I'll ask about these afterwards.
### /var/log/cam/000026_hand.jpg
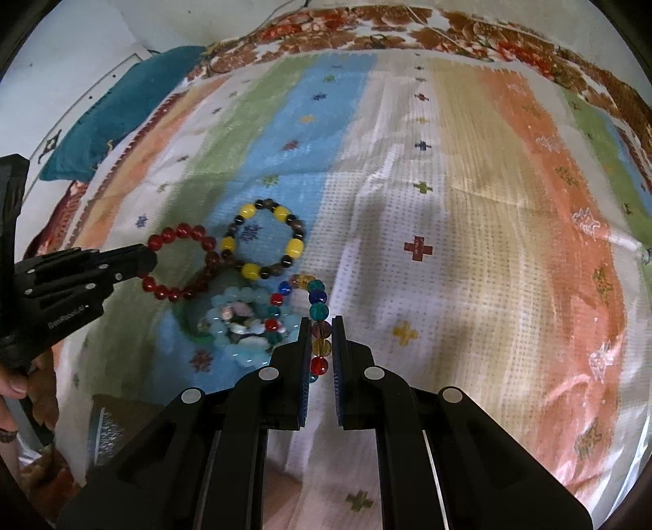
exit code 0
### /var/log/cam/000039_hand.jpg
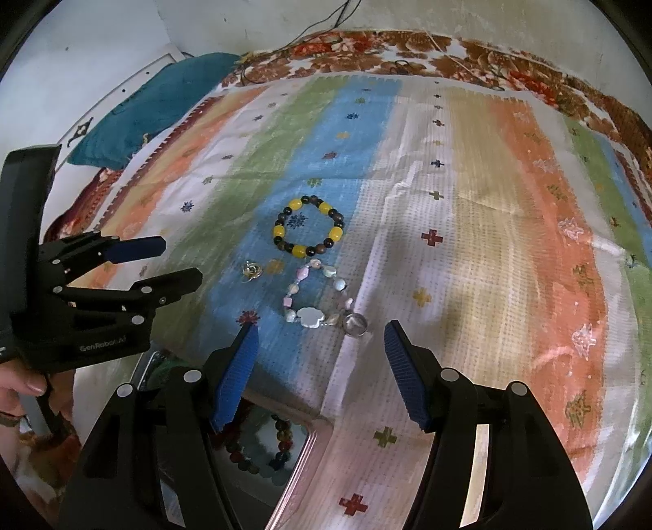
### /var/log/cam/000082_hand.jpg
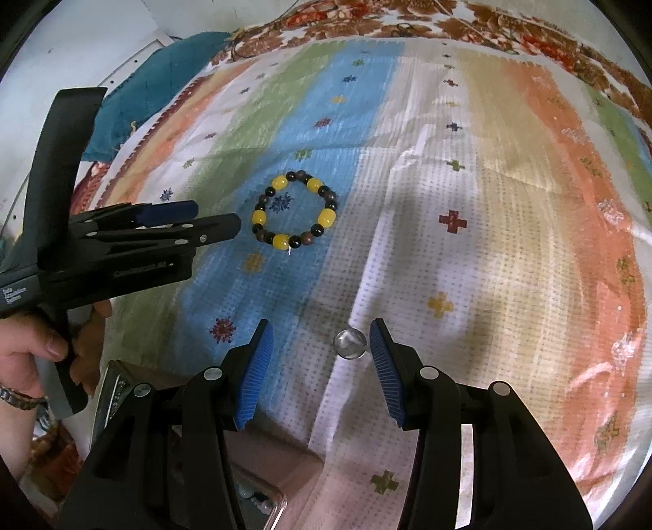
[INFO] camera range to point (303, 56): 14.5 inches
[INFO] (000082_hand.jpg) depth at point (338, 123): 9.4 inches
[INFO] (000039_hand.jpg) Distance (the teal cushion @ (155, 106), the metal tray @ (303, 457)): 35.5 inches
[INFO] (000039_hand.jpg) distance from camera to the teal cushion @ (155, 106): 20.6 inches
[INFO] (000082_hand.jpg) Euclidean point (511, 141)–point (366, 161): 6.0 inches
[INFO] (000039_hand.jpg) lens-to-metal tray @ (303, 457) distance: 5.5 inches
